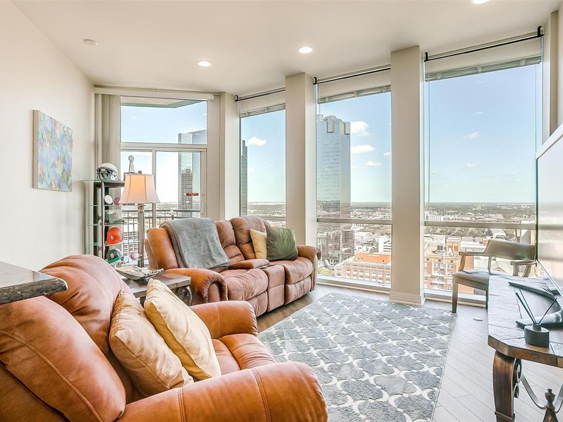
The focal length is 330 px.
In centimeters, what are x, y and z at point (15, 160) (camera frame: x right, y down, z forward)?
(-248, -47, 304)

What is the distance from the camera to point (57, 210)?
3.83m

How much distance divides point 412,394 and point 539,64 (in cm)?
348

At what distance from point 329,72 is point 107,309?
4176mm

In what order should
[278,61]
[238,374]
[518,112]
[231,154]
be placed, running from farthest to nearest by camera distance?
[231,154]
[278,61]
[518,112]
[238,374]

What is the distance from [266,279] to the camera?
3.20 m

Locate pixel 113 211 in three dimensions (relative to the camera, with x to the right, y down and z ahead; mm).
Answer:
(-2405, 13, 4678)

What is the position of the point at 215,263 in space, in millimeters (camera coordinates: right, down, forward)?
(-657, 523, 3264)

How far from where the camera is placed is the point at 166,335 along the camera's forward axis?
1164mm

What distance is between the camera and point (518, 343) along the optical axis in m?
1.36

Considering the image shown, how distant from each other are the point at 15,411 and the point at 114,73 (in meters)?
4.74

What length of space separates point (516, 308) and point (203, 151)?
460 cm

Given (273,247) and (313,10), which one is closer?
(313,10)

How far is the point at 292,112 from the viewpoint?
455 cm

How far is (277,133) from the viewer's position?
16.6ft

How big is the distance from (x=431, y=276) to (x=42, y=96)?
4.81 metres

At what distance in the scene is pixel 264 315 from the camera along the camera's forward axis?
10.7 ft

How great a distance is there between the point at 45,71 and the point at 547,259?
4.80 meters

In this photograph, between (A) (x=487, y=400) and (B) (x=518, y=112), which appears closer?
(A) (x=487, y=400)

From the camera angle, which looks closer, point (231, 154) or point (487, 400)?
point (487, 400)

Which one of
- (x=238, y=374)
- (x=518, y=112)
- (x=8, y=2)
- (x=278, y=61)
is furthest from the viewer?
(x=278, y=61)

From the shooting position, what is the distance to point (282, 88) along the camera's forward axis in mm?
4926

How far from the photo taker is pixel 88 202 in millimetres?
4585
